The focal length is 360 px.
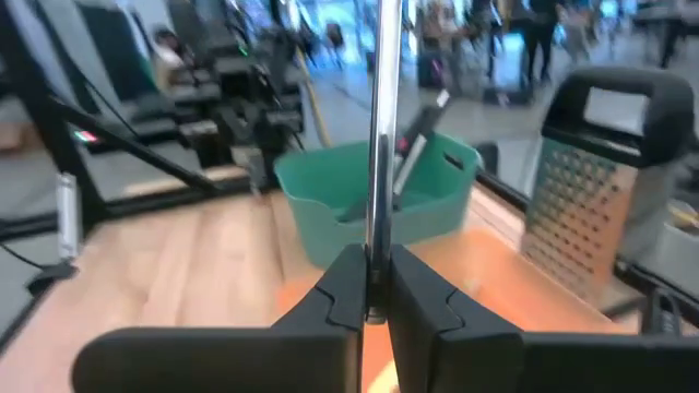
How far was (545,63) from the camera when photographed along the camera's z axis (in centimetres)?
398.1

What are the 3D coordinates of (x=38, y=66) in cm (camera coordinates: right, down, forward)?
(-50.4, -21.8, 57.5)

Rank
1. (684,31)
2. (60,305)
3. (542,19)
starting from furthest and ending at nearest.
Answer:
(542,19) > (684,31) > (60,305)

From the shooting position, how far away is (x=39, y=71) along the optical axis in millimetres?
577

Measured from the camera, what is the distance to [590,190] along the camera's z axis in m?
0.34

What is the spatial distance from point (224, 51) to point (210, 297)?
361 mm

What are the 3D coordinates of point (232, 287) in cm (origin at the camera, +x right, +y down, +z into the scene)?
(-15.7, 12.2, 48.6)

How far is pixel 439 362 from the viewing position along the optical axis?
0.06 m

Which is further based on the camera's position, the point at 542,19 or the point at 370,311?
the point at 542,19

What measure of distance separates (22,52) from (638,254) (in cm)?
88.0

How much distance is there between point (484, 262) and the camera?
1.368 ft

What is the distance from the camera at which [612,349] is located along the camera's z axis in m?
0.03

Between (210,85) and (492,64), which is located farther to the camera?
(492,64)

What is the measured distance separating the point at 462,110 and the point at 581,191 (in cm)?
395.1

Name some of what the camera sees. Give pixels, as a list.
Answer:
- slim silver knife [381,131]

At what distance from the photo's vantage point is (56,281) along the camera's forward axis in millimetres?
545

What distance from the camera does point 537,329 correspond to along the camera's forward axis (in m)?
0.35

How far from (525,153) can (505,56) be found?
6.174 ft
